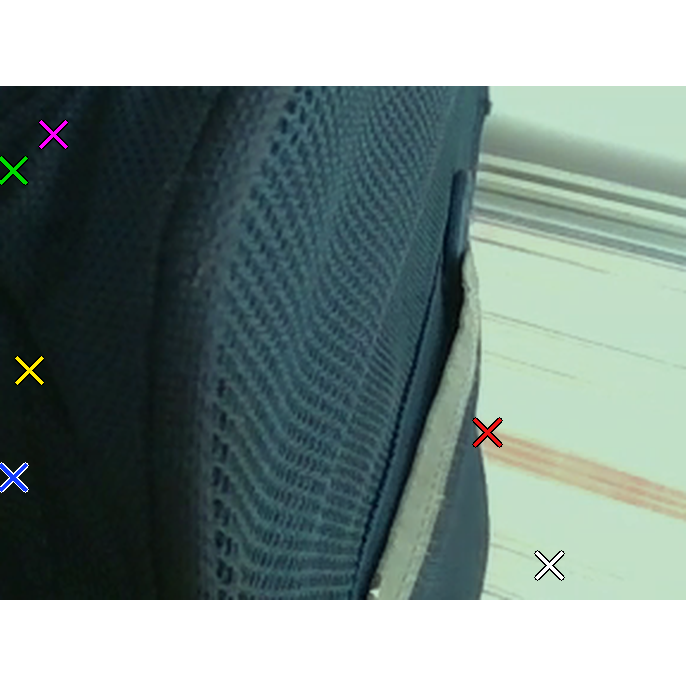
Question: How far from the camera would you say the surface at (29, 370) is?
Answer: 8.9 centimeters.

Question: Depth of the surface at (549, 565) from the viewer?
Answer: 76.0 centimeters.

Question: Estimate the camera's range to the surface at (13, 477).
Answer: 9.3 centimeters.

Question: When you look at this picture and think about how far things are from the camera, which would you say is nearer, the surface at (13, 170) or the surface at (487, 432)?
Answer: The surface at (13, 170).

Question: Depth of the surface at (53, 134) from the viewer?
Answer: 8.8 centimeters.

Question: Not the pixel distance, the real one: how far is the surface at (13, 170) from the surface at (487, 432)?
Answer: 74.4 centimeters.

